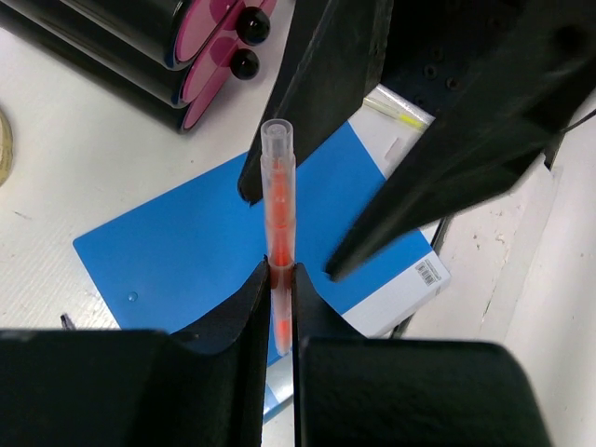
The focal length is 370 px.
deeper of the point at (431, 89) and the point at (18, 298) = The point at (18, 298).
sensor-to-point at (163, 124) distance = 35 cm.
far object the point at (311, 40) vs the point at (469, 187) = The point at (469, 187).
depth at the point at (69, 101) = 35 cm.
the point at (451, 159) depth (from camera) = 9 cm.
